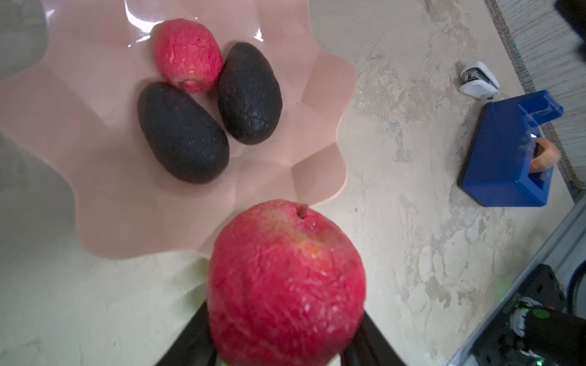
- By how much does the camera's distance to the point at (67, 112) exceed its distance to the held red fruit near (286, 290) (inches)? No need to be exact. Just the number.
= 3
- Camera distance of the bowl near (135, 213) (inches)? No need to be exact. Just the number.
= 6
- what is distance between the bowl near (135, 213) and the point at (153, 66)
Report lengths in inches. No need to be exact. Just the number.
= 5
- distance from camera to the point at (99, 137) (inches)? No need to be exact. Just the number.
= 6
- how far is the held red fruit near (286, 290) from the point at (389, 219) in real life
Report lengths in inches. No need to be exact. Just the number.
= 10
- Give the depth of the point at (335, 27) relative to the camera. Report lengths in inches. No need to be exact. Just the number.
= 11
